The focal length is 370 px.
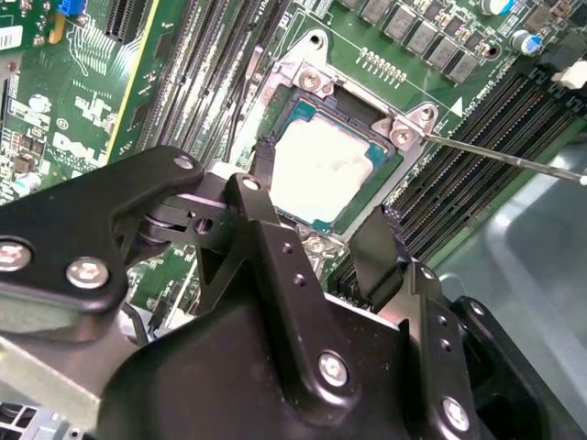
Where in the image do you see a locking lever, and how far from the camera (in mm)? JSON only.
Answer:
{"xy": [500, 156], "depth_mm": 115}

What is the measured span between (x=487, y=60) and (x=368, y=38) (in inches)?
1.91

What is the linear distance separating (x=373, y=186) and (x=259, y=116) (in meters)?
0.064

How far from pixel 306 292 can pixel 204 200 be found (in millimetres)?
42

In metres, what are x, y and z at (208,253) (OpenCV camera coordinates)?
(-0.025, 0.010, 0.108)

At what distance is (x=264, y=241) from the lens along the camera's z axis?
0.084 metres

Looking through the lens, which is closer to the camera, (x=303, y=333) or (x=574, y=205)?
(x=303, y=333)

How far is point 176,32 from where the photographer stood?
0.452 feet

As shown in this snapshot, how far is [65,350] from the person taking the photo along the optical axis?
5.8 cm

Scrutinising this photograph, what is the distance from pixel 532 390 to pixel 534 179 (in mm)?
119

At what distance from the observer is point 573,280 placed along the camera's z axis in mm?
136

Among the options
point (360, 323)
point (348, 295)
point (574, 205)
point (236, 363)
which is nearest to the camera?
point (236, 363)

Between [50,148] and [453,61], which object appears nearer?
[453,61]

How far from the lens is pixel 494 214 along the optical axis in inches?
7.16

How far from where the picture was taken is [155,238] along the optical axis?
98mm

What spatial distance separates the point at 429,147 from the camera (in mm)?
165

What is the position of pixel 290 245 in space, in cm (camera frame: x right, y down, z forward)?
(0.0, 0.6, 8.7)

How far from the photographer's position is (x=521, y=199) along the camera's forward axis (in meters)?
0.174
